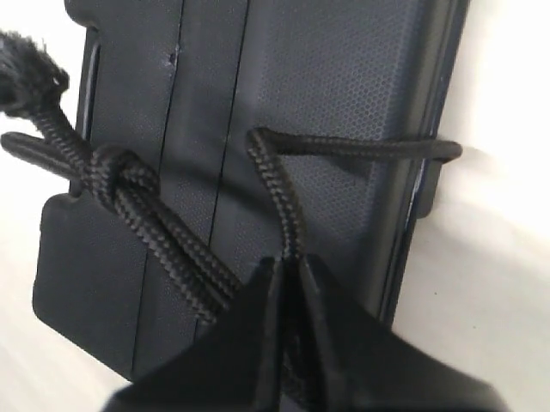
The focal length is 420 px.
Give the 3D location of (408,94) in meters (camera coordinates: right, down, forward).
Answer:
(0.048, -0.034, 0.151)

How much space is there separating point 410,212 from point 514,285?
63 millimetres

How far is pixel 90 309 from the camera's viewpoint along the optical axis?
240mm

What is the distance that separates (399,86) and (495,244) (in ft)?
0.299

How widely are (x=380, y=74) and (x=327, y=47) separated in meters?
0.023

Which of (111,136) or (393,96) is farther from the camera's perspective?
(111,136)

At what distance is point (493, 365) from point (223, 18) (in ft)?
0.647

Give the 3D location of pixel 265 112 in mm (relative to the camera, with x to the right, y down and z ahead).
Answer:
(-4, -32, 176)

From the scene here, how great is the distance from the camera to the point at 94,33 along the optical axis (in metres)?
0.236

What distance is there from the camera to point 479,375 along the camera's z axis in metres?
0.198

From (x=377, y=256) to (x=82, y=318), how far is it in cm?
17.8

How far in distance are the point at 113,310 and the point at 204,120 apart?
11.8 cm

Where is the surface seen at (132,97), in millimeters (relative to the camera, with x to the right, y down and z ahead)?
(-72, -47, 218)

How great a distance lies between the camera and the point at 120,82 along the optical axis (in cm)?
22.2

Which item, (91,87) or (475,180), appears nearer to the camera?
(475,180)

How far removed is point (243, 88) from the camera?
18.1cm

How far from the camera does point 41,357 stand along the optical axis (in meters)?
0.386

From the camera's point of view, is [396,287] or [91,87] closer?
[396,287]

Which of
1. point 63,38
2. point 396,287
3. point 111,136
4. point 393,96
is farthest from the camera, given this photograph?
point 63,38

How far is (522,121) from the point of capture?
18.2 centimetres

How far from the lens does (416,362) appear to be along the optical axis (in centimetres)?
6.4

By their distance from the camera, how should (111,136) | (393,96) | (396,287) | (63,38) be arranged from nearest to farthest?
(393,96)
(396,287)
(111,136)
(63,38)

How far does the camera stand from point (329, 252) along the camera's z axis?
0.535 feet
